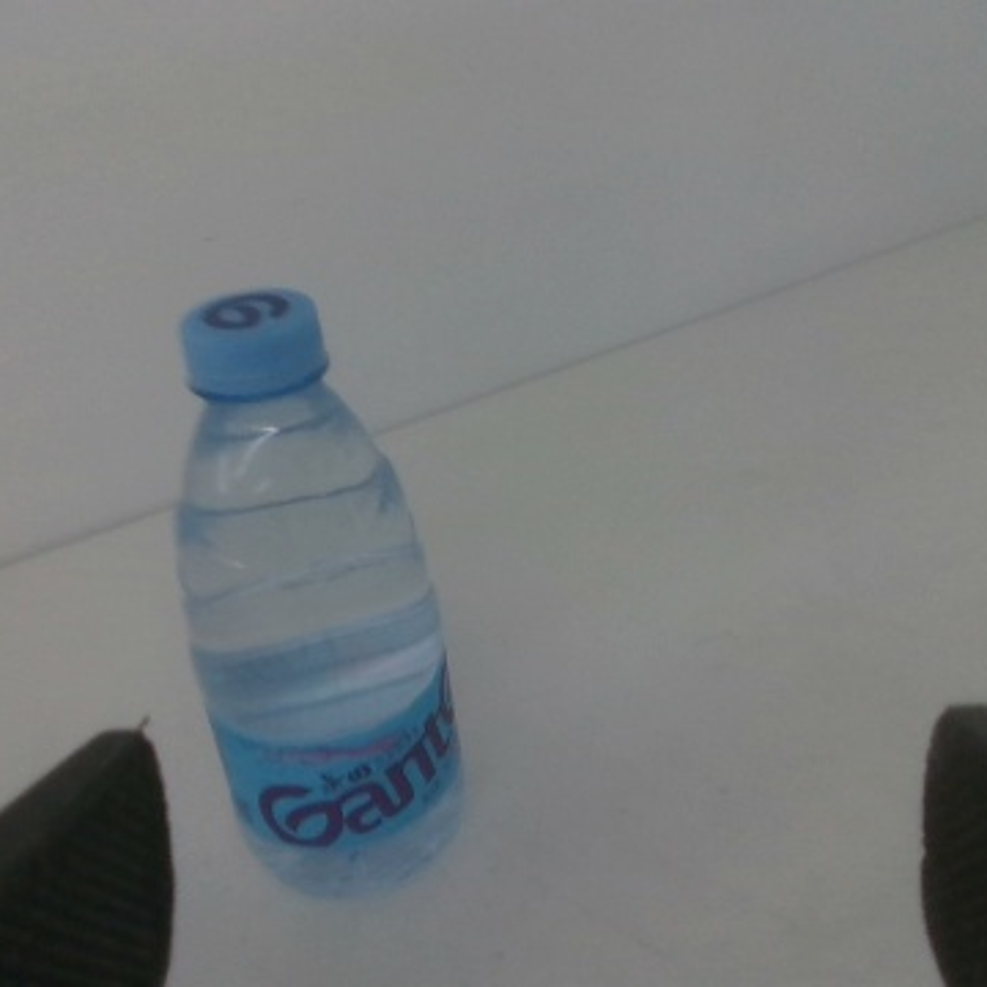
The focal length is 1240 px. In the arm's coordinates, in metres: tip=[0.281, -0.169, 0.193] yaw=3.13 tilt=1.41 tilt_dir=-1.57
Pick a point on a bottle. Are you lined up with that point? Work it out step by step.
Bottle: at (313, 610)
Where the gripper would land if lowered straight down: below the image
Offset right in the image ≈ -0.055 m
Offset up in the image ≈ 0.153 m
Image right, in the arm's axes = (cos(yaw), sin(yaw)) = (cos(3.13), sin(3.13)) = (-1.000, 0.012)
Image up, in the arm's axes = (-sin(yaw), cos(yaw)) = (-0.012, -1.000)
Move = offset right × image right + offset up × image up = -0.055 × (-1.000, 0.012) + 0.153 × (-0.012, -1.000) = (0.053, -0.154) m
Goal = tip + move = (0.281, -0.169) + (0.053, -0.154) = (0.334, -0.323) m
Length of the move = √(0.053² + (-0.154)²) = 0.163 m
Lined up (within 0.02 m)? 0.163 ≥ 0.02, so no
